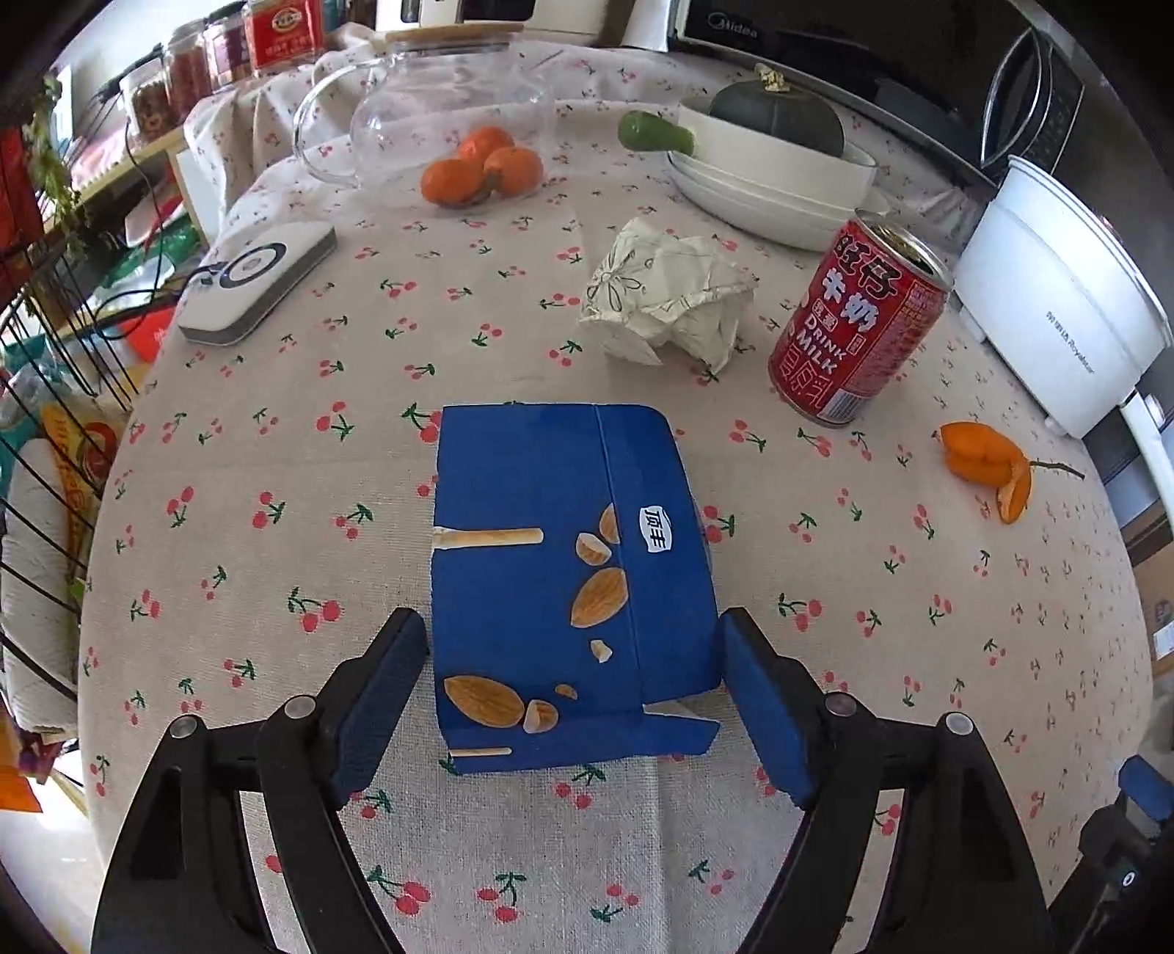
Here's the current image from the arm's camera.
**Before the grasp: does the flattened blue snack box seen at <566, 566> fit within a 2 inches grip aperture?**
nope

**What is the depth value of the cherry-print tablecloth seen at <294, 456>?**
5.4 inches

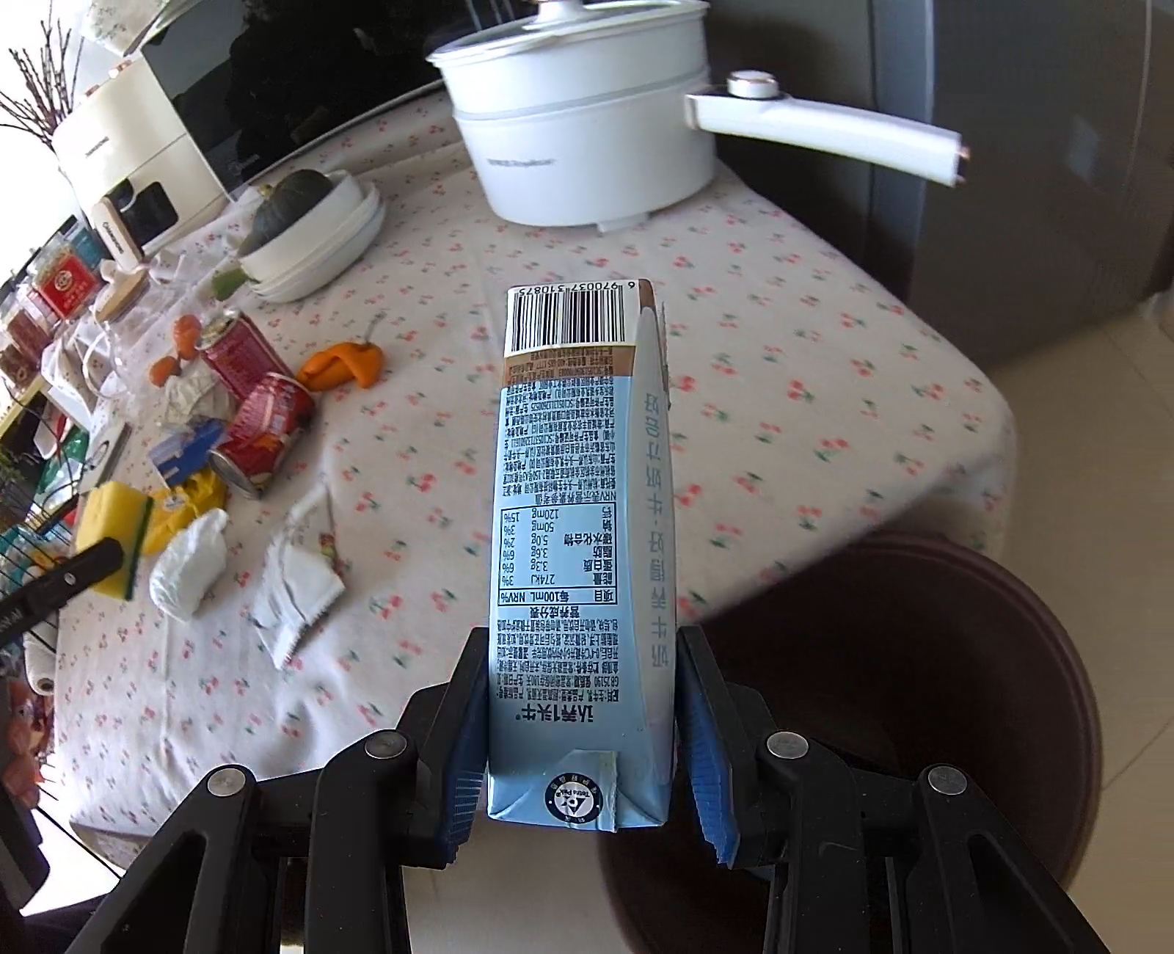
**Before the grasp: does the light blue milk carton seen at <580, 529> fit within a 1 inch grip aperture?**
nope

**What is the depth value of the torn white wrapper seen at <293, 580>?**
10.1 inches

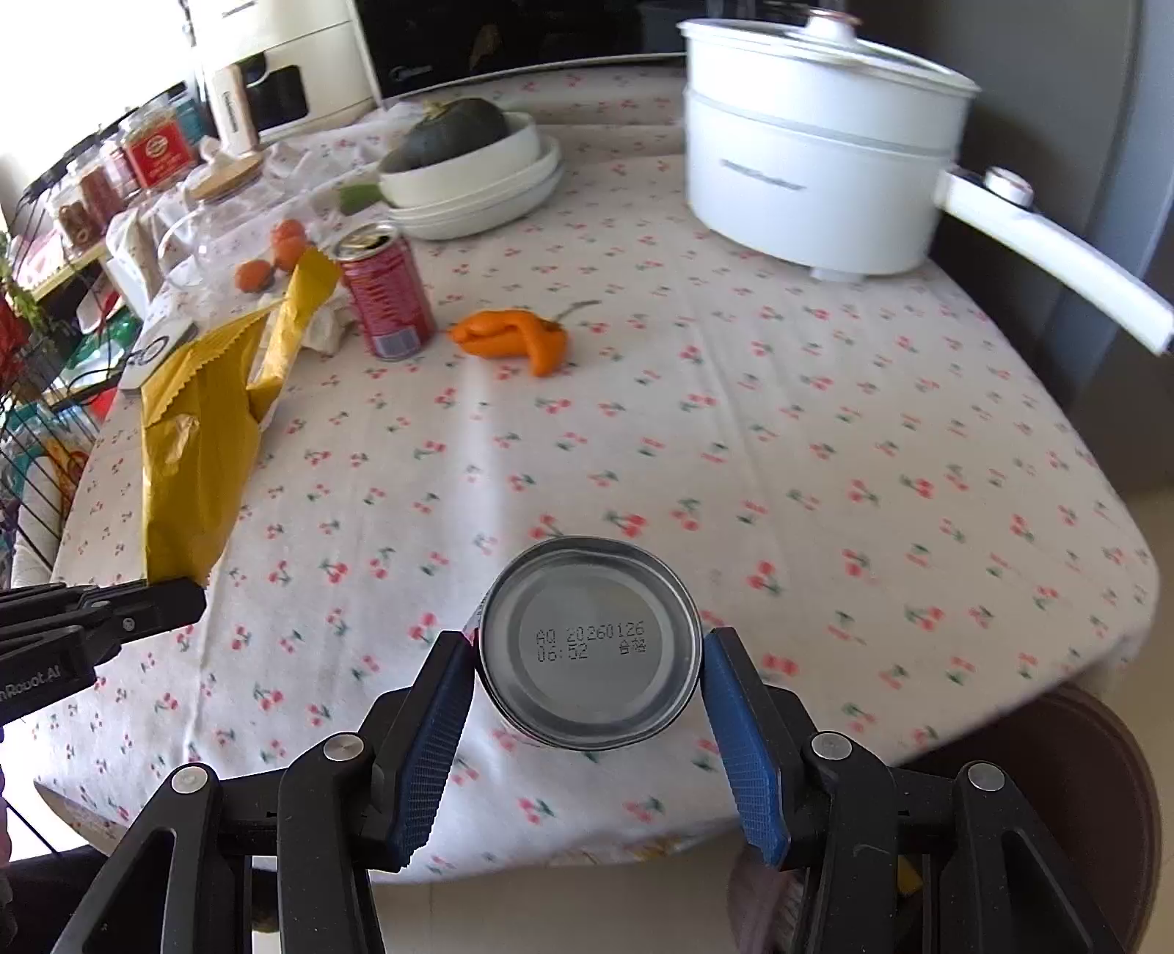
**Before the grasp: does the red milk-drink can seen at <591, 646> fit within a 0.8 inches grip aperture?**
nope

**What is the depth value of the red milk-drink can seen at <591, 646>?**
4.3 inches

